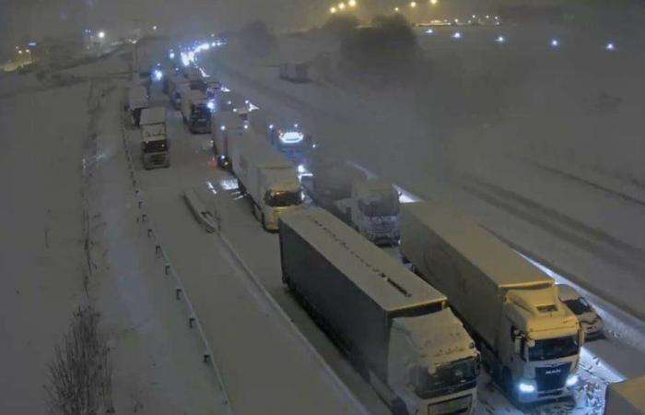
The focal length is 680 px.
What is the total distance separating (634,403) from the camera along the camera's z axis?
10.1 m

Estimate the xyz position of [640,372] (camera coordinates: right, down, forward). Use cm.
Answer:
(777, 402, 1656)

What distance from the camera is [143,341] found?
17516mm

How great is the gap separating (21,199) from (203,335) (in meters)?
22.4

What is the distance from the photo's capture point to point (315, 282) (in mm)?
17984

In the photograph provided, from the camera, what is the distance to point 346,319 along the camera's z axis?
1611 cm

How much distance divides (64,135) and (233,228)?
2973 centimetres

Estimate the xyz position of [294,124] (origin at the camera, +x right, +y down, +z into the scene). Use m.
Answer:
(-1.56, -4.57, 37.56)

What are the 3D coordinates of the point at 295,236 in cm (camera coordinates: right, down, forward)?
(-77, 82, 1914)

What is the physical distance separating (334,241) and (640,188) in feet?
63.8

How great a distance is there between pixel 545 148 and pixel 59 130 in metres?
37.0

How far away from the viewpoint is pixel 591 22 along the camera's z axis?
204 feet

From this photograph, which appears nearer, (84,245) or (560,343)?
(560,343)

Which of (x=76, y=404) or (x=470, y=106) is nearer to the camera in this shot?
(x=76, y=404)

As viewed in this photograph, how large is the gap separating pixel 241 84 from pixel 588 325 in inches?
2178

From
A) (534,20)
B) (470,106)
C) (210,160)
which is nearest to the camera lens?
(210,160)

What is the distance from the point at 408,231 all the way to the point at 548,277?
18.9 feet

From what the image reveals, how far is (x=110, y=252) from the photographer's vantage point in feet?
81.3

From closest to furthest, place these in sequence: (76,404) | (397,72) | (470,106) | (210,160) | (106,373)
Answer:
(76,404) → (106,373) → (210,160) → (470,106) → (397,72)

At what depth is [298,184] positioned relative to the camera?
2633 centimetres

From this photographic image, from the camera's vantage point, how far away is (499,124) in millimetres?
45906

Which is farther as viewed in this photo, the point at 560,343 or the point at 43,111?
the point at 43,111

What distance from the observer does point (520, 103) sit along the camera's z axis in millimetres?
50812
